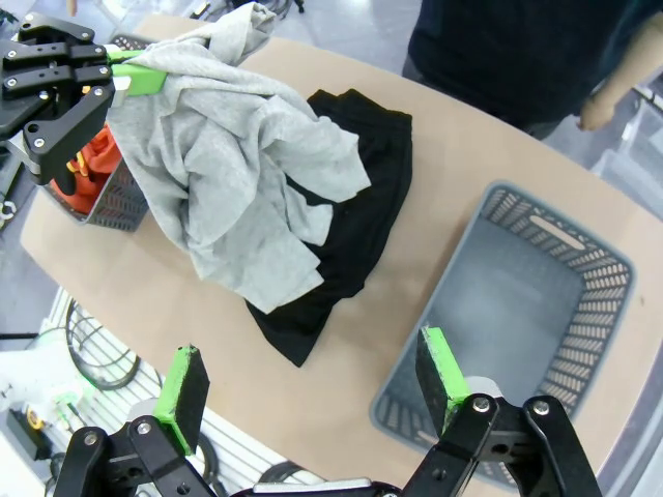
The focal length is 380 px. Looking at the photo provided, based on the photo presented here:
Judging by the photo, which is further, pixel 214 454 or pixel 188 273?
pixel 214 454

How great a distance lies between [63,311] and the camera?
2.438 ft

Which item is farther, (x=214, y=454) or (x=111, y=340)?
(x=111, y=340)

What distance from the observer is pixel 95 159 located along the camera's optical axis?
44.0 cm

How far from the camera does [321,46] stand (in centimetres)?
156.0

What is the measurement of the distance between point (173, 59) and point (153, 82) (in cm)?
2.1

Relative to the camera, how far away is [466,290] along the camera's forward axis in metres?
0.490

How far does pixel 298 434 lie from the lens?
1.649 ft

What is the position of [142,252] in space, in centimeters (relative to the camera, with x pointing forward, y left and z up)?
(57.5, 31.7, 1.0)

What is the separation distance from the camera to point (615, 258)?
360 millimetres

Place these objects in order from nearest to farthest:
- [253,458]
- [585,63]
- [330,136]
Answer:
[330,136] → [585,63] → [253,458]

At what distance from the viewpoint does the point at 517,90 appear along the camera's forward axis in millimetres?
540

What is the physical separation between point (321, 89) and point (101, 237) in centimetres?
46.4

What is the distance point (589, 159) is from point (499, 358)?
51.60 inches

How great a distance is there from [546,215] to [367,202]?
0.234 metres

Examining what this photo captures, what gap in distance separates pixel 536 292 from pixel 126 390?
799 millimetres

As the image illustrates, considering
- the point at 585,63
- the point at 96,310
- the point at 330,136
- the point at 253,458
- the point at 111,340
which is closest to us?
the point at 330,136

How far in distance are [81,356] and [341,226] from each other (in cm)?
68.3

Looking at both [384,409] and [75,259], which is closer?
[384,409]

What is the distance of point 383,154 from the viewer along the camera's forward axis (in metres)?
0.497

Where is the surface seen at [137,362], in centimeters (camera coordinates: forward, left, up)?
(70.0, 41.1, -22.1)

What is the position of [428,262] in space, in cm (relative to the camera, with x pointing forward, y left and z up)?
(50.7, -13.1, -0.6)

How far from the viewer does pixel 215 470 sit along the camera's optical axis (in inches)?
25.14
